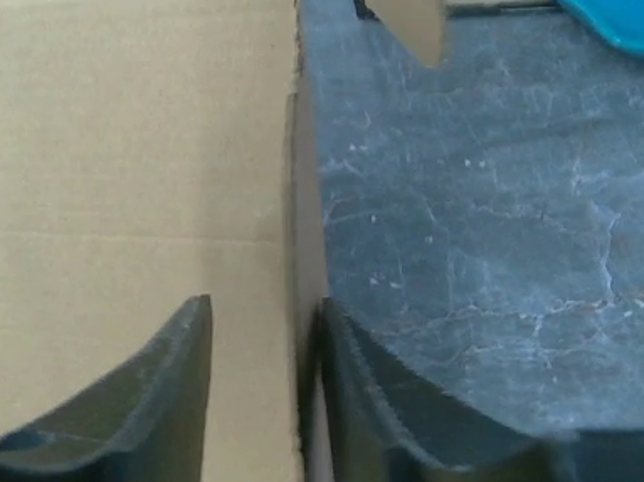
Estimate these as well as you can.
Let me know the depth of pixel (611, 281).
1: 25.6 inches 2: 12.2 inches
2
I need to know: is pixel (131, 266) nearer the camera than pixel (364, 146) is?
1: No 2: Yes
2
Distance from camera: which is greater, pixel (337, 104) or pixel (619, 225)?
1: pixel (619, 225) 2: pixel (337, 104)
2
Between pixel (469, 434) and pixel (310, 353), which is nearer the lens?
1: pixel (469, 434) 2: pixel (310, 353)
1
